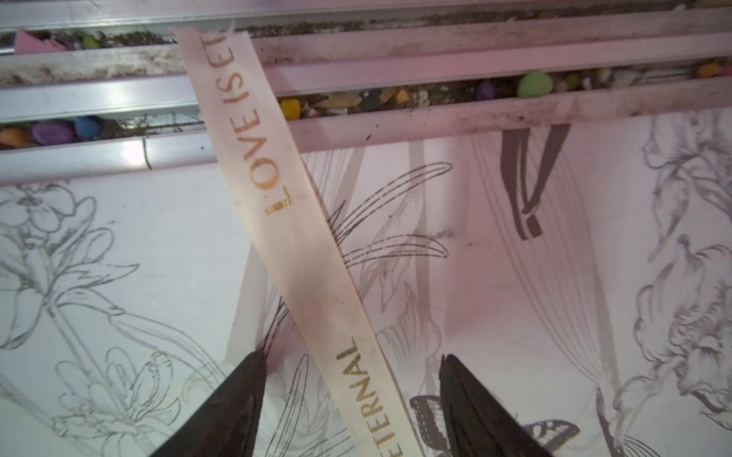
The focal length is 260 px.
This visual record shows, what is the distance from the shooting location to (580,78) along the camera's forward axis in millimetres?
103

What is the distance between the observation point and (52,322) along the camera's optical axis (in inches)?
3.31

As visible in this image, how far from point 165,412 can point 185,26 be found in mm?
132

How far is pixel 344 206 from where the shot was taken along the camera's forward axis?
89 millimetres

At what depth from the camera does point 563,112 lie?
9.5 centimetres

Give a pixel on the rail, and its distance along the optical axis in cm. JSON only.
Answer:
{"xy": [435, 118], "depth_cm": 9.0}

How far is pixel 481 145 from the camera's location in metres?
0.09

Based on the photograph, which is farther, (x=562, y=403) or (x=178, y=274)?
(x=562, y=403)

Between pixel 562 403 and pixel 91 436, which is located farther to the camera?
pixel 562 403

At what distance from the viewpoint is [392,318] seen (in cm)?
10.0

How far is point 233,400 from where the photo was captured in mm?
72

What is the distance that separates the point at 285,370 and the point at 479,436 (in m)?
0.07

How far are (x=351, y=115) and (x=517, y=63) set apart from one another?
6.9 cm

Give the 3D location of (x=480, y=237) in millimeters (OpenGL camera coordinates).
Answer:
(49, -5, -98)

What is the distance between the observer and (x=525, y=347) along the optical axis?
111 mm

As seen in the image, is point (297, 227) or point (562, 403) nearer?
point (297, 227)

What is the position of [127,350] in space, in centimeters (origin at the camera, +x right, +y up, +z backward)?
(-7.8, -4.1, -8.9)

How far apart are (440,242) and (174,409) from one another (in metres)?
0.12
